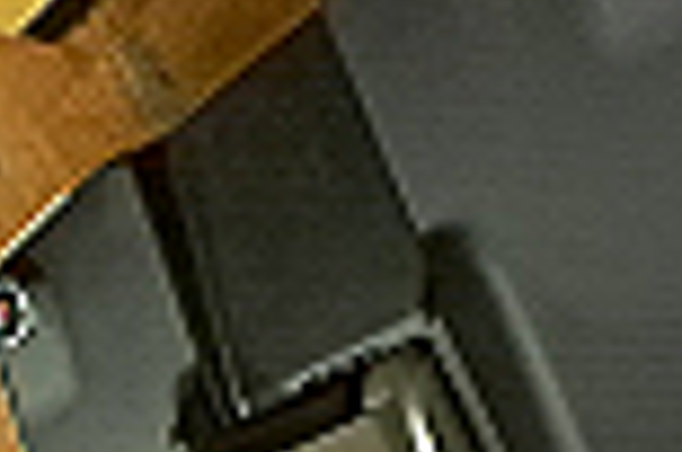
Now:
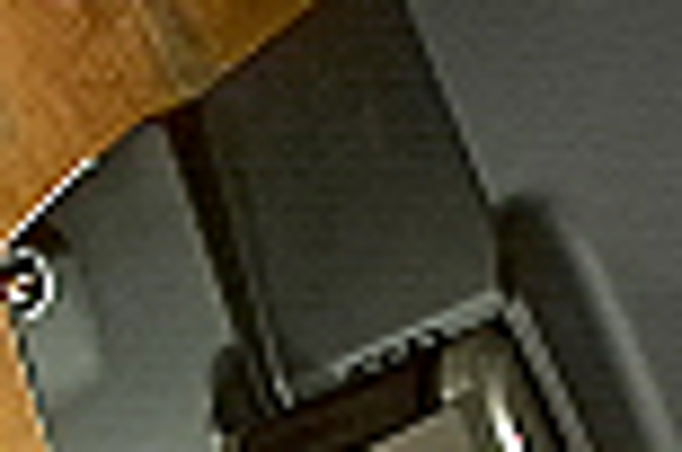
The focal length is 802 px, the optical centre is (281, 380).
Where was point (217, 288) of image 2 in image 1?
[180, 312]
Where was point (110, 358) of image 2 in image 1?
[84, 379]
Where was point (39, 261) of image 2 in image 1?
[20, 293]
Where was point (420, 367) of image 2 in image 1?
[349, 382]
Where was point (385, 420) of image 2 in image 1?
[317, 429]
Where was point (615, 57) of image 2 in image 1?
[519, 102]
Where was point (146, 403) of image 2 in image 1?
[117, 421]
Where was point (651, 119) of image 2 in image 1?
[551, 156]
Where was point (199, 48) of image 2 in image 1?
[170, 87]
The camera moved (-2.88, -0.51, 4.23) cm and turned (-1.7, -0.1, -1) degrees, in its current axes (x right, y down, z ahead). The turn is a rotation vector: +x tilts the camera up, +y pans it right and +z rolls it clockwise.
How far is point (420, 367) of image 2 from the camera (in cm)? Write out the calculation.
In image 1: (349, 382)
Lens distortion: small
Corrected for the turn = (349, 382) rotated by (1.7, 0.1, 1) degrees = (351, 359)
Disparity in x = 351 − 420 = -69 px
Pixels from centre = 351 − 281 = 70 px
Depth = (focal length × move right − pixels from centre × move ahead) / disparity = (802 × (-2.88) − 70 × 4.23) / (-69) = (-2309.76 − 296.1) / (-69) = -2605.86 / (-69) = 37.8 cm
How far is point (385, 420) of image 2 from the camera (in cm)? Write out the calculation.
In image 1: (317, 429)
Lens distortion: small
Corrected for the turn = (317, 429) rotated by (1.7, 0.1, 1) degrees = (318, 406)
Disparity in x = 318 − 385 = -67 px
Pixels from centre = 318 − 281 = 37 px
Depth = (focal length × move right − pixels from centre × move ahead) / disparity = (802 × (-2.88) − 37 × 4.23) / (-67) = (-2309.76 − 156.51) / (-67) = -2466.27 / (-67) = 36.8 cm
